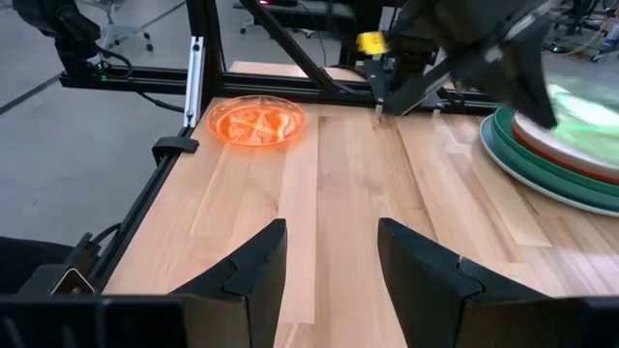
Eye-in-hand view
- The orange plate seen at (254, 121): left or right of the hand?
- left
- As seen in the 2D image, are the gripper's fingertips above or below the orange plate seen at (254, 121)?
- below
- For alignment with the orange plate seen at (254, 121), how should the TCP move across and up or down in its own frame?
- left by 97 mm, down by 40 mm
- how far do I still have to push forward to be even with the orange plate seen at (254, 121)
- 412 mm
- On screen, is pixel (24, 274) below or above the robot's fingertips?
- below
